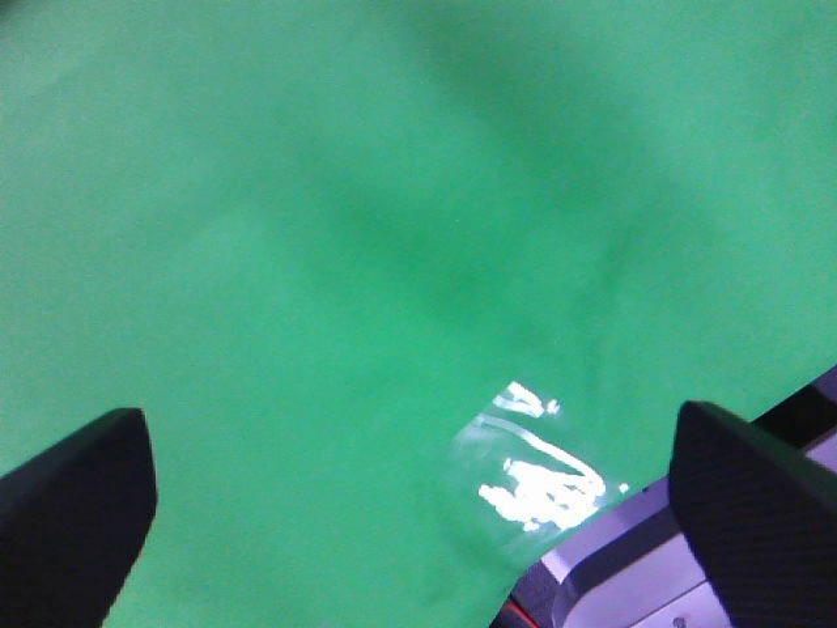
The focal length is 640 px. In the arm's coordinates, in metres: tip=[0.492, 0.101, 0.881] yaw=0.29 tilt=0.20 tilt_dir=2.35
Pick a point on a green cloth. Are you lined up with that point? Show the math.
Green cloth: pixel (301, 225)
Where the gripper would land: (444, 285)
Offset right in the picture ≈ -0.065 m
Offset up in the picture ≈ 0.025 m
Picture right, in the arm's axes = (cos(yaw), sin(yaw)) = (cos(0.29), sin(0.29)) = (0.958, 0.286)
Picture up, in the arm's axes = (-sin(yaw), cos(yaw)) = (-0.286, 0.958)
Move = offset right · picture right + offset up · picture up = -0.065 · (0.958, 0.286) + 0.025 · (-0.286, 0.958) = (-0.069, 0.005) m
Target = tip + move = (0.492, 0.101) + (-0.069, 0.005) = (0.423, 0.106) m
Distance to move = √((-0.069)² + 0.005²) = 0.069 m
Lined up (within 0.02 m)? 0.069 ≥ 0.02, so no
